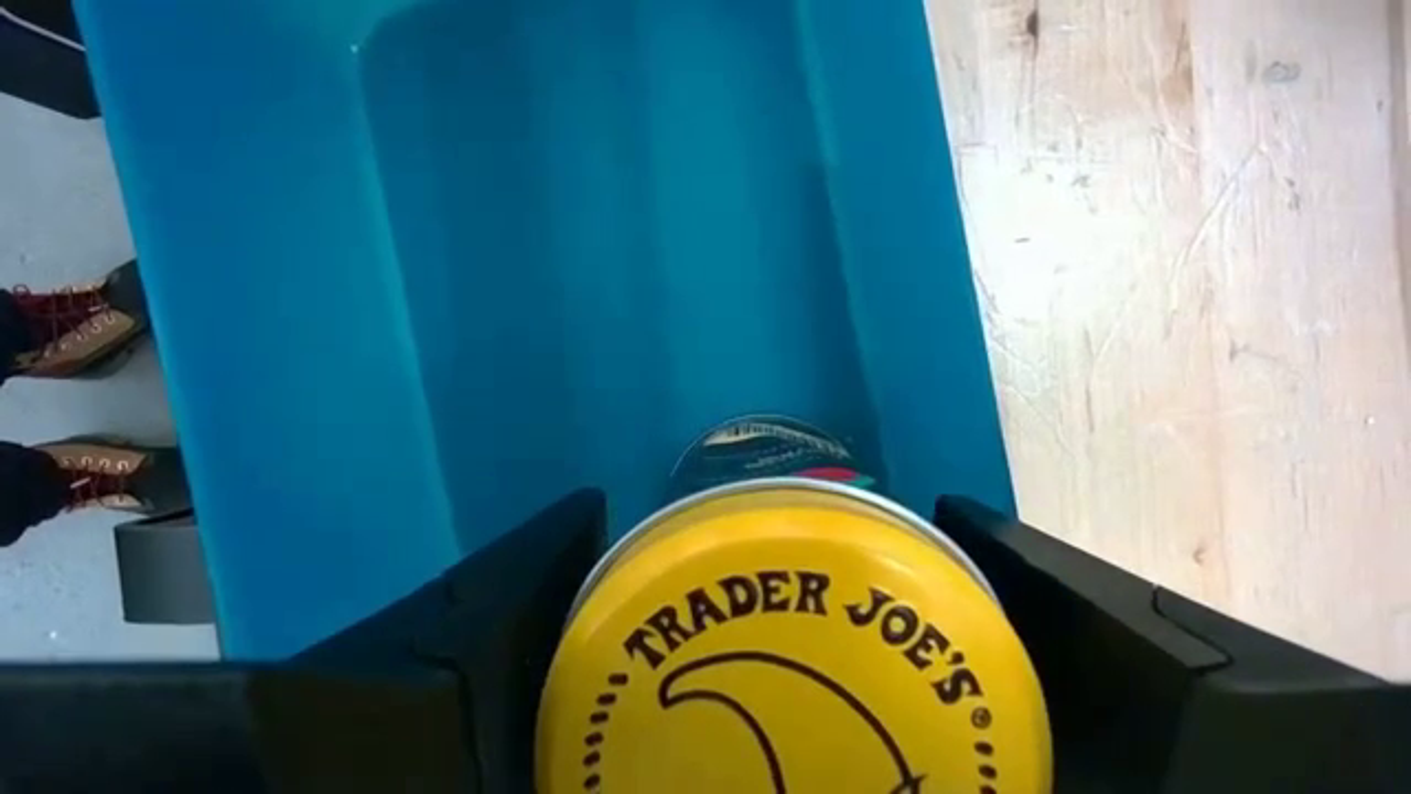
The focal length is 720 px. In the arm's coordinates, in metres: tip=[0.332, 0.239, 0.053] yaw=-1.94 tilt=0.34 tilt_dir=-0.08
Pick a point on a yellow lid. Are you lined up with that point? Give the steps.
Yellow lid: pixel (796, 649)
Going straight down, the gripper lands at: (775, 521)
Offset right in the image ≈ 0.003 m
Offset up in the image ≈ -0.001 m
Image right, in the arm's axes = (cos(yaw), sin(yaw)) = (cos(-1.94), sin(-1.94)) = (-0.361, -0.933)
Image up, in the arm's axes = (-sin(yaw), cos(yaw)) = (0.933, -0.361)
Move = offset right · image right + offset up · image up = 0.003 · (-0.361, -0.933) + (-0.001) · (0.933, -0.361) = (-0.002, -0.002) m
Target = tip + move = (0.332, 0.239) + (-0.002, -0.002) = (0.330, 0.237) m
Distance to move = √((-0.002)² + (-0.002)²) = 0.003 m
Lined up (within 0.02 m)? 0.003 < 0.02, so yes
